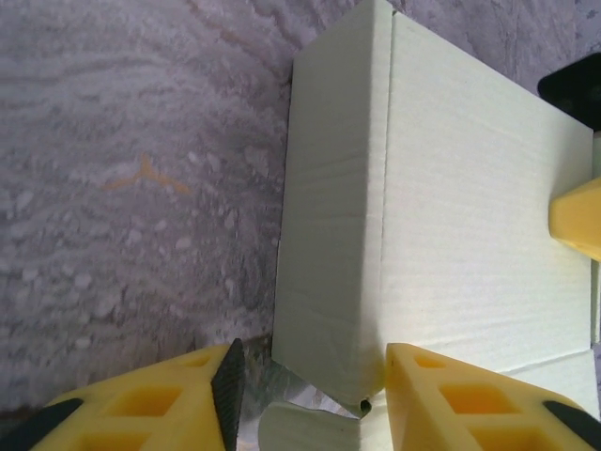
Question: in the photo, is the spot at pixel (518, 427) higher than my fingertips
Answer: no

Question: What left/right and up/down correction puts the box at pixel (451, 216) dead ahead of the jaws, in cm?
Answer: right 4.2cm / up 2.7cm

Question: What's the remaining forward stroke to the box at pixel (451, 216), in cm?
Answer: about 3.2cm

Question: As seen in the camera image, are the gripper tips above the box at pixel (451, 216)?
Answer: no

